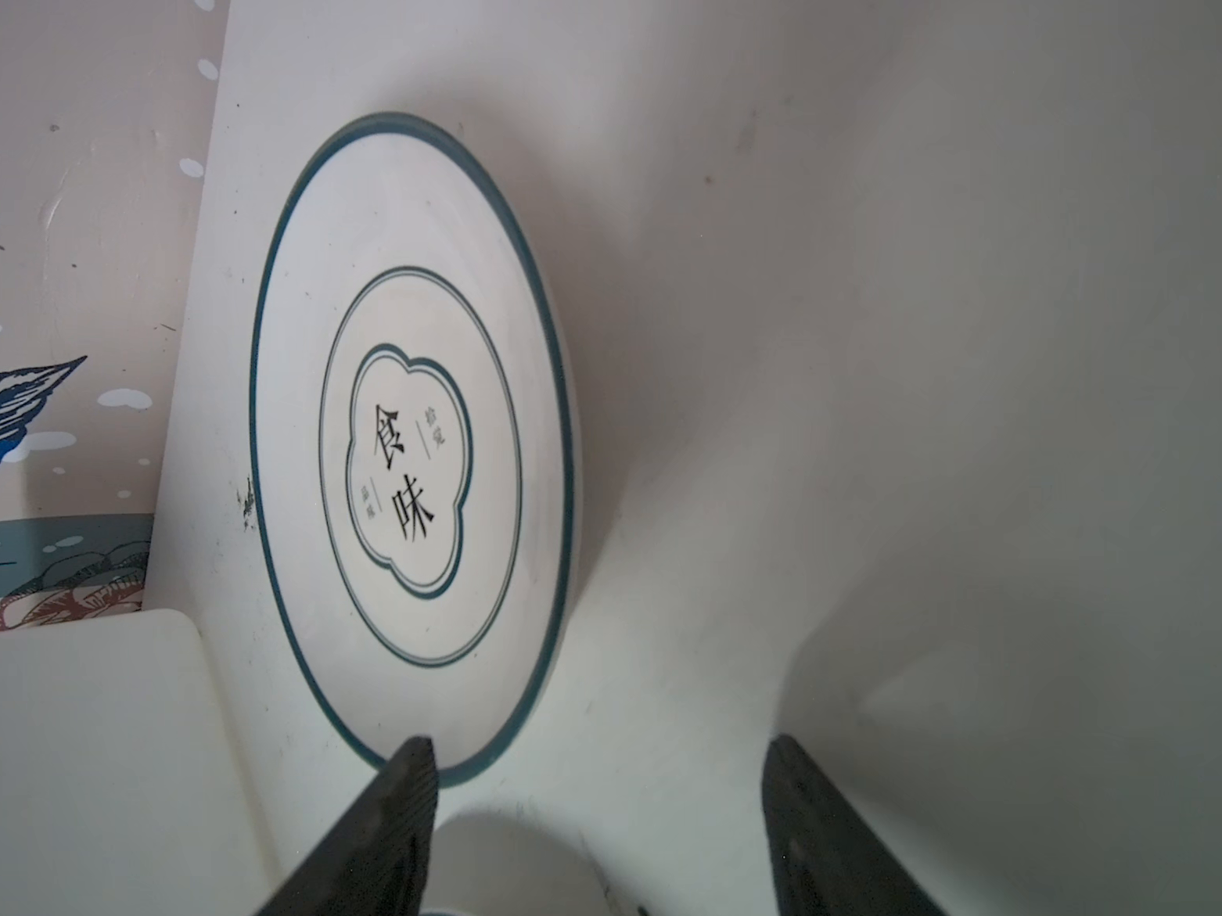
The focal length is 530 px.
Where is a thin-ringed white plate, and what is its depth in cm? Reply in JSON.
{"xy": [412, 418], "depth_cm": 16.7}
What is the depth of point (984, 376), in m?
0.076
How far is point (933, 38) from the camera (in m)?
0.078
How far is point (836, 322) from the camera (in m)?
0.089
